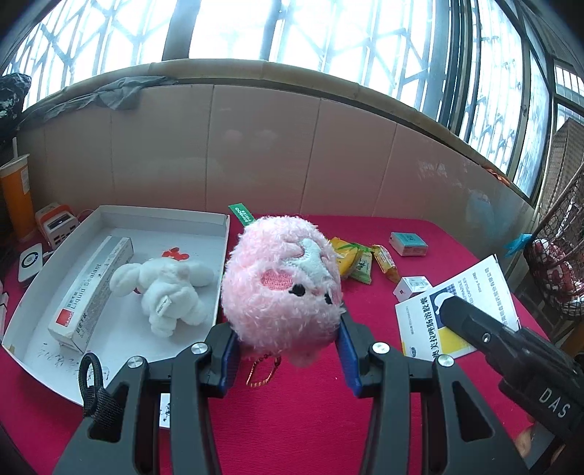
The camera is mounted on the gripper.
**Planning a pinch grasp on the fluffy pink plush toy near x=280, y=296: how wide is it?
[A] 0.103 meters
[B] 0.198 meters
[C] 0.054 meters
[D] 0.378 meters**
[C]

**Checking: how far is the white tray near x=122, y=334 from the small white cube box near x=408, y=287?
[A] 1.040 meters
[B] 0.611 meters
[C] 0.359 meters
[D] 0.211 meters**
[C]

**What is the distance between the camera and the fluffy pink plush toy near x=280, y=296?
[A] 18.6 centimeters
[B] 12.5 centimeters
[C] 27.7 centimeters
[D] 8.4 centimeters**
[D]

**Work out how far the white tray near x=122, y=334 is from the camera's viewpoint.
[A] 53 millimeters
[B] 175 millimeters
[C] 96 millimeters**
[B]

